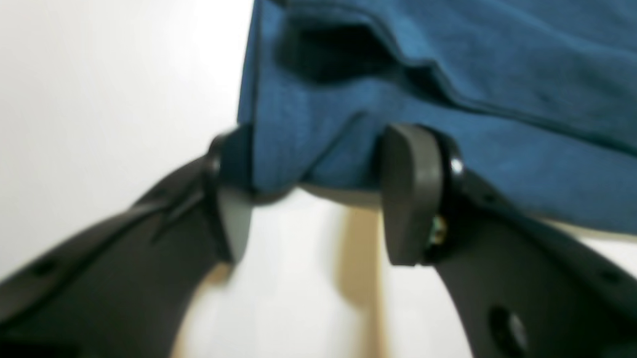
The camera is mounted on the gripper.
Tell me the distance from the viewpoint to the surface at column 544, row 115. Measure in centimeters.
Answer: 13.8 centimeters
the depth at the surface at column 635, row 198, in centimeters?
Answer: 14.5 centimeters
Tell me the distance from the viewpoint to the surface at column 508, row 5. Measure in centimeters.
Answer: 13.9 centimeters
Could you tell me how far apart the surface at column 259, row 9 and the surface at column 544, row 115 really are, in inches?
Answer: 4.9 inches
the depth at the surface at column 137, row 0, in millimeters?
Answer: 118 millimeters
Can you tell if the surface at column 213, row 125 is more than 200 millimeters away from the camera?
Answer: no
